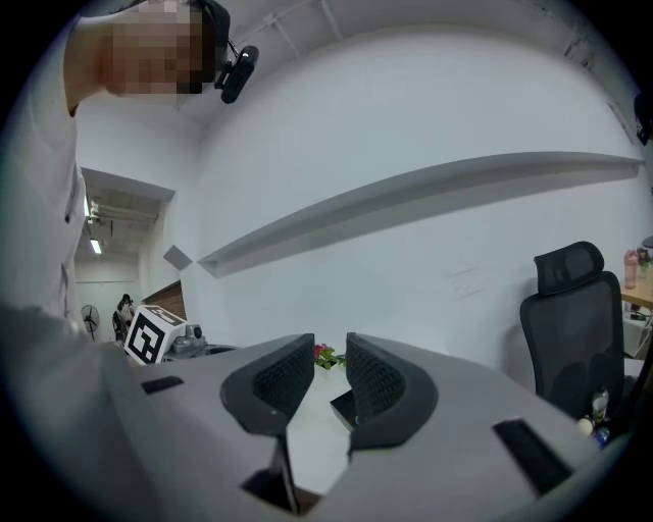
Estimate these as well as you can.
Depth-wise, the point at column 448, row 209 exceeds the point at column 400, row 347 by 47.0 centimeters.
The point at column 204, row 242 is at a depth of 90.9 centimeters.
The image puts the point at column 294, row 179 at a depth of 64.4 centimeters.
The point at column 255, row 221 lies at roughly 71.9 centimeters from the camera.
